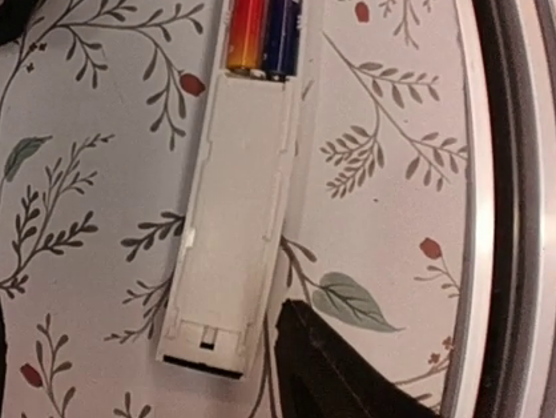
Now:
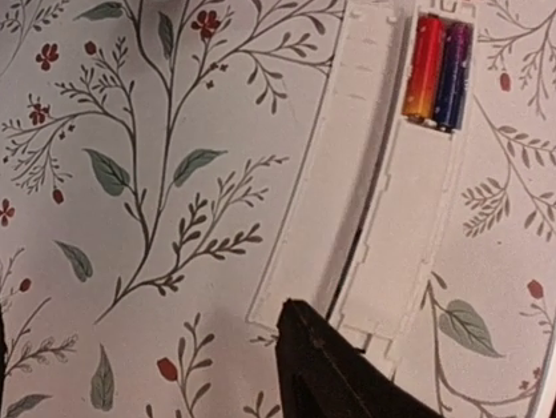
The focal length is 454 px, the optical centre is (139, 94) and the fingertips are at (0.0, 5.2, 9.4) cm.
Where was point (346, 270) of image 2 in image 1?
[176, 257]
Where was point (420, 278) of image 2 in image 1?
[266, 256]
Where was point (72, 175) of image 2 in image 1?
out of view
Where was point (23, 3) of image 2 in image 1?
out of view
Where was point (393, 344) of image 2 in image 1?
[242, 336]
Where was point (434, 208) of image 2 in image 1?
[273, 172]
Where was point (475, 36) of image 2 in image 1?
out of view
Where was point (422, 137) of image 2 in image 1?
[249, 91]
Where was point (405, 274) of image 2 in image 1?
[246, 254]
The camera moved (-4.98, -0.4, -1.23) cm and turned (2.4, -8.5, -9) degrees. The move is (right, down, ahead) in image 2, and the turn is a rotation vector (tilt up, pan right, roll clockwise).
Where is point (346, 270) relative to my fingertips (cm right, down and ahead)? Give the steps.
In image 1: (176, 257)
Lens distortion: too large to triangulate
Depth by eye ~ 15.6 cm
Right of the camera ~ 8.1 cm
Down from the camera ~ 6.9 cm
From the fingertips = (right, down, depth) - fingertips = (8.1, 6.9, 15.6) - (0.0, 5.2, 9.4) = (8.1, 1.7, 6.2) cm
Between the fingers? no
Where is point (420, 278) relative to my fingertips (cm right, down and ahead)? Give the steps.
In image 1: (266, 256)
Lens distortion: too large to triangulate
Depth by eye ~ 12.4 cm
Right of the camera ~ 9.4 cm
Down from the camera ~ 6.2 cm
From the fingertips = (right, down, depth) - fingertips = (9.4, 6.2, 12.4) - (0.0, 5.2, 9.4) = (9.4, 1.0, 3.0) cm
Between the fingers? no
